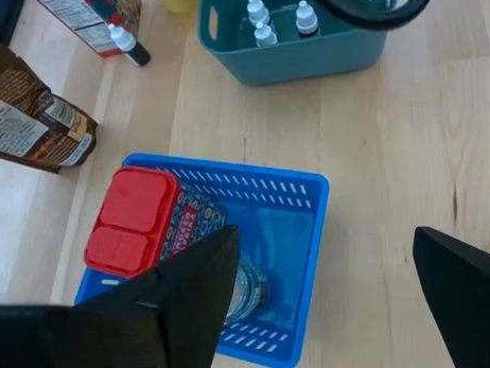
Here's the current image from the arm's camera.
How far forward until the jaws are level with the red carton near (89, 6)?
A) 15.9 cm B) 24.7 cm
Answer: B
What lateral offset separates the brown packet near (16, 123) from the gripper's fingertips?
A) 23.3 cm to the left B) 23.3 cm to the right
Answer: A
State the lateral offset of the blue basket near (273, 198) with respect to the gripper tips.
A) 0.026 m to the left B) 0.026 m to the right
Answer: A
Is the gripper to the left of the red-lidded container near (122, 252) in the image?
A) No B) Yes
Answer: A
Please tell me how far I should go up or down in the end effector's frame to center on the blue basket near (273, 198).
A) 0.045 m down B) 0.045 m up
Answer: A
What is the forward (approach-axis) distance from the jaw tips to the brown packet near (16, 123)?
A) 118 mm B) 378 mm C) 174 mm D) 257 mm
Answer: C
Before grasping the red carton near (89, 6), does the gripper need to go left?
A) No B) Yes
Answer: B
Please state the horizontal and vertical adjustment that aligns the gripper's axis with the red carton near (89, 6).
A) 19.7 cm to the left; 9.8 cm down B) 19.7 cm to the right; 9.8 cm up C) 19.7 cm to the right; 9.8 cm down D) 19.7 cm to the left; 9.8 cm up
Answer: D
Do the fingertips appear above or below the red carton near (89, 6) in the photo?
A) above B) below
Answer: B
